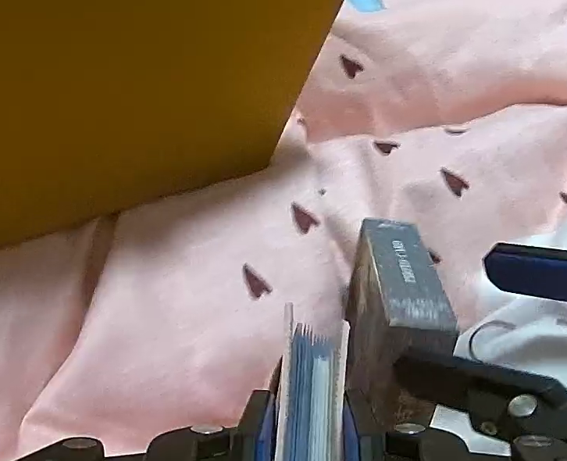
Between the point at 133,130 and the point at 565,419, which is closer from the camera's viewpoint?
the point at 565,419

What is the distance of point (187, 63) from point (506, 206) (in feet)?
0.528

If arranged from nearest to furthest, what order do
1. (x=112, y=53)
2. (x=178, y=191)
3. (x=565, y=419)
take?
(x=565, y=419) < (x=112, y=53) < (x=178, y=191)

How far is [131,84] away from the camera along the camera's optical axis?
193mm

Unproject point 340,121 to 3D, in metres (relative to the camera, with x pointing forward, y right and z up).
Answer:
(0.335, 0.032, 0.063)

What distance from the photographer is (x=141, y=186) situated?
0.782 ft

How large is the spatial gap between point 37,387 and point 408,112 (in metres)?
0.243

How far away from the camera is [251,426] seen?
121 mm

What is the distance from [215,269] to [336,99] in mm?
143

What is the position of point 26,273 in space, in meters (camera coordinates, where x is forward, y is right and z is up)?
(0.209, -0.099, -0.015)

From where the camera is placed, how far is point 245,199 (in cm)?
26.2

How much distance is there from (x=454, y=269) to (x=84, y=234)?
0.163 meters

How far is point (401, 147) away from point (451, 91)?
0.067m

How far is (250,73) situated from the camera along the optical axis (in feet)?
0.755

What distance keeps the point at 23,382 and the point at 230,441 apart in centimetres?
11.8

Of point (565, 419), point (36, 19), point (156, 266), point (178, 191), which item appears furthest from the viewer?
point (178, 191)

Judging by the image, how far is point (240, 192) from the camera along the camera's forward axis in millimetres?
265

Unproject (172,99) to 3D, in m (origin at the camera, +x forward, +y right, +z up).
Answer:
(0.213, -0.042, 0.049)

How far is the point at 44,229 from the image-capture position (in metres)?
0.216

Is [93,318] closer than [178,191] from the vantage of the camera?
Yes

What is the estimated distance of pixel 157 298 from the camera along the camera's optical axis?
8.83 inches

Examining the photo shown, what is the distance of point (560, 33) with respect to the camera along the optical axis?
327 millimetres
